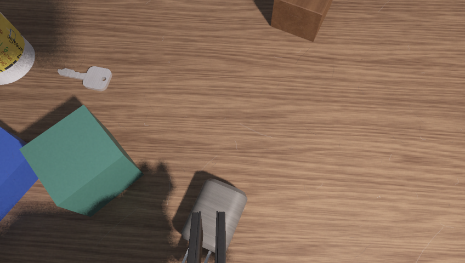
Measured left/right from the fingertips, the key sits 103 millimeters to the left.
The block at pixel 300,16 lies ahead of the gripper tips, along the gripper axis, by 167 millimeters.
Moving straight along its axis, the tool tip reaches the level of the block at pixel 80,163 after 50 millimeters.
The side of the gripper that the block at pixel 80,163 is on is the left.
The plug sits 56 millimeters from the gripper's fingertips.
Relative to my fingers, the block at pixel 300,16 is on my right.
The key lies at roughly 267 millimeters from the camera.
